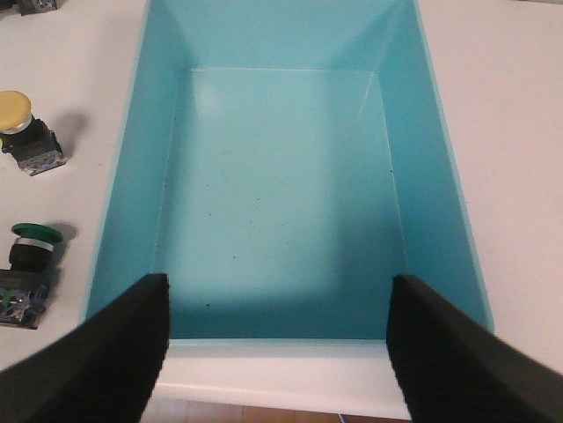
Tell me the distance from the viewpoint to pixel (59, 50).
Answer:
0.47 metres
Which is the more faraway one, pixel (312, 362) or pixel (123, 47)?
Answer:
pixel (123, 47)
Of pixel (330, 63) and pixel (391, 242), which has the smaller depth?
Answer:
pixel (391, 242)
